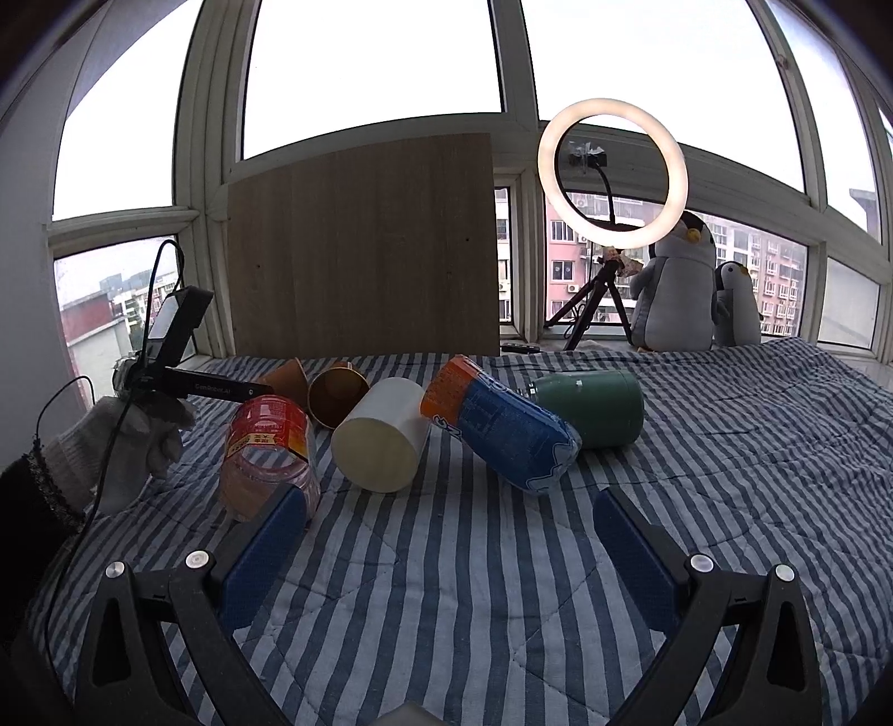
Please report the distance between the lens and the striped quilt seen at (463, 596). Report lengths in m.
It's 0.183 m away.

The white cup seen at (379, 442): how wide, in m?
Something like 0.067 m.

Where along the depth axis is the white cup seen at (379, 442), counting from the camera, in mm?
262 mm, roughly.

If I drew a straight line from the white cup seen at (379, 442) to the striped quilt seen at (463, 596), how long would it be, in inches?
About 5.2 in apart.

